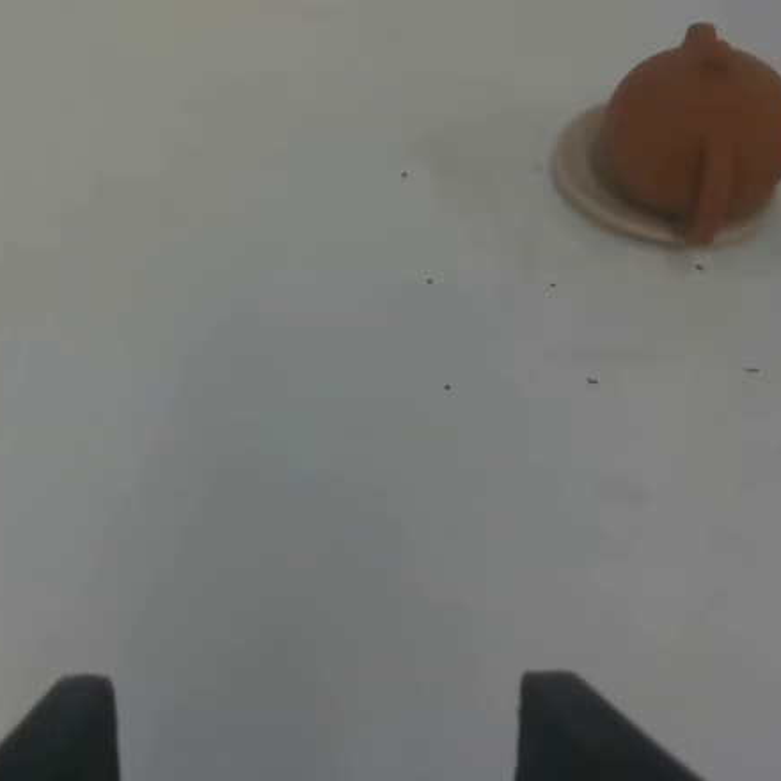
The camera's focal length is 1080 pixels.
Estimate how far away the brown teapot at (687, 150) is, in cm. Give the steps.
Actual span: about 8.3 cm
Opposite edges: (646, 209), (755, 57)
Apparent span = sqrt((755 - 646)^2 + (209 - 57)^2) = 187 px
Distance = focal length * actual span / apparent span = 1080 * 8.3 / 187 = 47.9 cm
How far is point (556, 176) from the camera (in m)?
0.52
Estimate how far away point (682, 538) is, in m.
0.41
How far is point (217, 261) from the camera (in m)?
0.50
